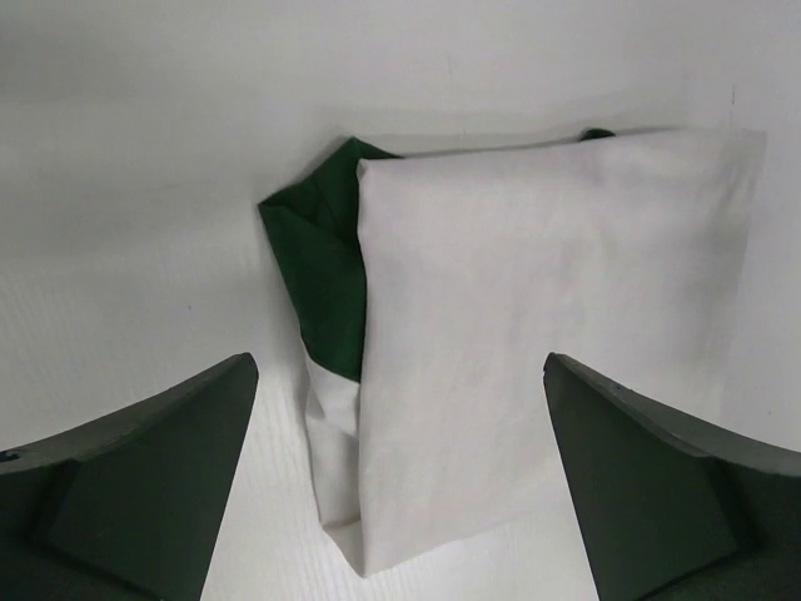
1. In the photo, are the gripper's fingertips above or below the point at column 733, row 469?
above
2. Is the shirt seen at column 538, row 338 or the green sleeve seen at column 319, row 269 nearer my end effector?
the green sleeve
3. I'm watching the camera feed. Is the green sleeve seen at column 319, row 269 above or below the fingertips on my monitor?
above
